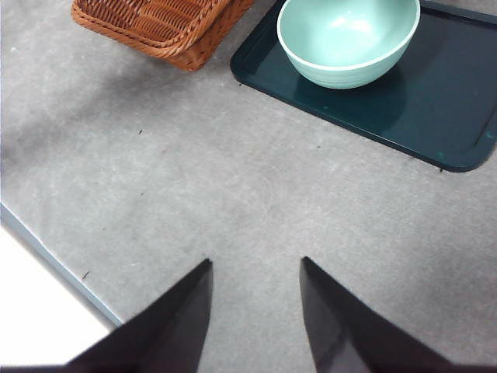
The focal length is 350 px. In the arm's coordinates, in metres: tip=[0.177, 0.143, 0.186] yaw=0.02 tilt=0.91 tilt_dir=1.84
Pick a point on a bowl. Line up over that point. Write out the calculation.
Bowl: at (342, 43)
Spot straight below the gripper: (319, 327)
Offset right in the picture ≈ 0.048 m
Offset up in the picture ≈ 0.267 m
Picture right, in the arm's axes = (cos(yaw), sin(yaw)) = (cos(0.02), sin(0.02)) = (1.000, 0.020)
Picture up, in the arm's axes = (-sin(yaw), cos(yaw)) = (-0.020, 1.000)
Move = offset right * picture right + offset up * picture up = 0.048 * (1.000, 0.020) + 0.267 * (-0.020, 1.000) = (0.043, 0.268) m
Target = tip + move = (0.177, 0.143) + (0.043, 0.268) = (0.220, 0.411) m
Distance to move = sqrt(0.043^2 + 0.268^2) = 0.271 m
Lined up before the move (within 0.02 m)? 0.271 >= 0.02, so no
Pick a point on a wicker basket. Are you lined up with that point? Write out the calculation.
Wicker basket: at (187, 35)
Spot straight below the gripper: (319, 327)
Offset right in the picture ≈ -0.096 m
Offset up in the picture ≈ 0.259 m
Picture right, in the arm's axes = (cos(yaw), sin(yaw)) = (cos(0.02), sin(0.02)) = (1.000, 0.020)
Picture up, in the arm's axes = (-sin(yaw), cos(yaw)) = (-0.020, 1.000)
Move = offset right * picture right + offset up * picture up = -0.096 * (1.000, 0.020) + 0.259 * (-0.020, 1.000) = (-0.101, 0.257) m
Target = tip + move = (0.177, 0.143) + (-0.101, 0.257) = (0.076, 0.400) m
Distance to move = sqrt((-0.101)^2 + 0.257^2) = 0.276 m
Lined up (within 0.02 m)? 0.276 >= 0.02, so no
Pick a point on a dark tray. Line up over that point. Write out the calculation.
Dark tray: at (430, 109)
Spot straight below the gripper: (319, 327)
Offset right in the picture ≈ 0.113 m
Offset up in the picture ≈ 0.175 m
Picture right, in the arm's axes = (cos(yaw), sin(yaw)) = (cos(0.02), sin(0.02)) = (1.000, 0.020)
Picture up, in the arm's axes = (-sin(yaw), cos(yaw)) = (-0.020, 1.000)
Move = offset right * picture right + offset up * picture up = 0.113 * (1.000, 0.020) + 0.175 * (-0.020, 1.000) = (0.110, 0.177) m
Target = tip + move = (0.177, 0.143) + (0.110, 0.177) = (0.287, 0.320) m
Distance to move = sqrt(0.110^2 + 0.177^2) = 0.208 m
Lined up before the move (within 0.02 m)? 0.208 >= 0.02, so no
